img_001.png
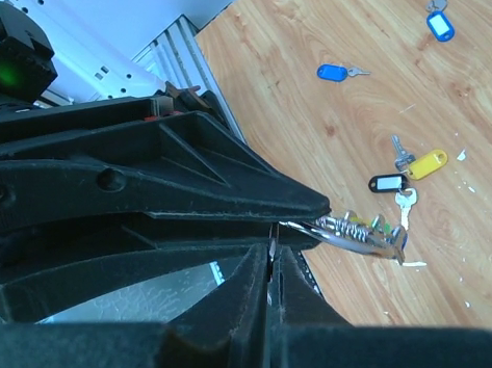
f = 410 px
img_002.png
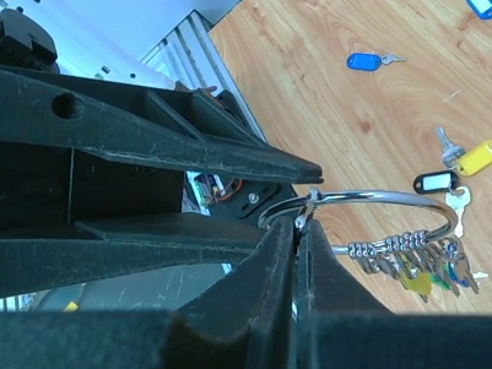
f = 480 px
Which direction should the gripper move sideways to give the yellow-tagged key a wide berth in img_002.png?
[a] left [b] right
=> a
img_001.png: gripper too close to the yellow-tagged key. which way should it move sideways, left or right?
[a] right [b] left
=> b
